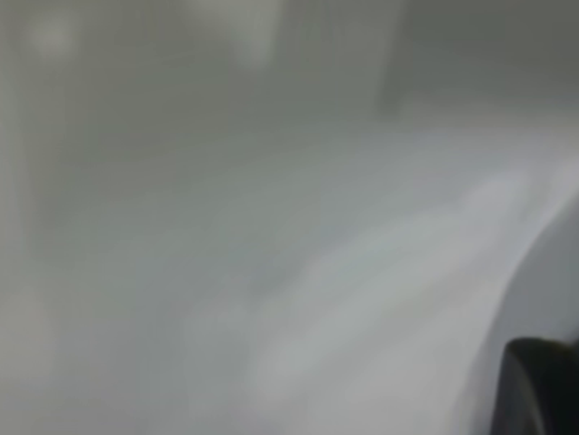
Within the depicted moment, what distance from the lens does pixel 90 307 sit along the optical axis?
21.7 cm

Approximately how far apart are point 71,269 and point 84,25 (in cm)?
5.9

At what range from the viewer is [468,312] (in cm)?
25.4

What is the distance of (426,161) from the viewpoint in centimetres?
22.9

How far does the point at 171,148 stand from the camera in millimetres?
207

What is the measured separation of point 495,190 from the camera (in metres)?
0.239

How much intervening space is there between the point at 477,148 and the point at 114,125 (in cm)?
9.4

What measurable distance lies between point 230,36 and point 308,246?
0.195ft

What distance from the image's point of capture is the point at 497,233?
0.246m

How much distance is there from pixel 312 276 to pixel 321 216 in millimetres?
18

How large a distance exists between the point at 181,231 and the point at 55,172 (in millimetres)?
34

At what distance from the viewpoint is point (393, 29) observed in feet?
0.693

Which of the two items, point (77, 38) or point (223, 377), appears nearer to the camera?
point (77, 38)

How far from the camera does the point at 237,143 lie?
21.1cm

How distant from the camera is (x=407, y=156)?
22.7 centimetres

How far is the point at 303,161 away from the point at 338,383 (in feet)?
0.229

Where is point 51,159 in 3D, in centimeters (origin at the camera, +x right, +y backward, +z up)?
(-5.4, -19.9, 1.3)

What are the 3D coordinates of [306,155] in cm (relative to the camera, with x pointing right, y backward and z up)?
(0.4, -21.8, 1.5)

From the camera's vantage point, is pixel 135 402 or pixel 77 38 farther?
pixel 135 402

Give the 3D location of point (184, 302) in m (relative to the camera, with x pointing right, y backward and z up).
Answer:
(-0.027, -0.225, -0.022)
